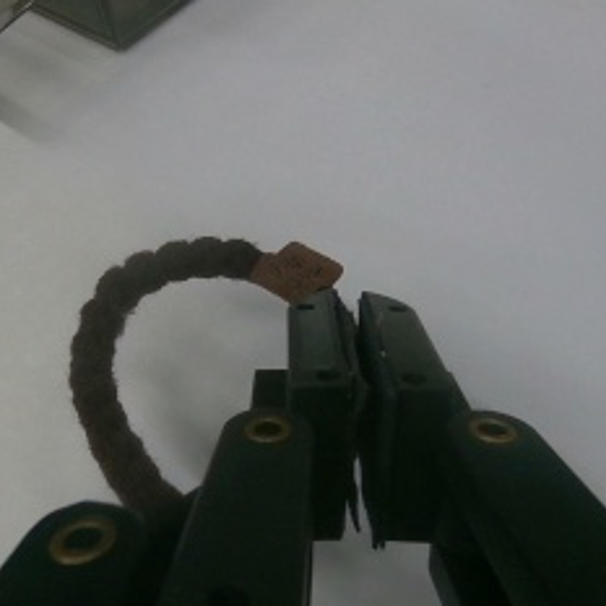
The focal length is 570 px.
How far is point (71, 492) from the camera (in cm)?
14.4
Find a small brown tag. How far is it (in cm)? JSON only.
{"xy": [303, 271], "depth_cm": 11.4}
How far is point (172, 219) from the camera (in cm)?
18.8
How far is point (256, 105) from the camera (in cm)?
21.5
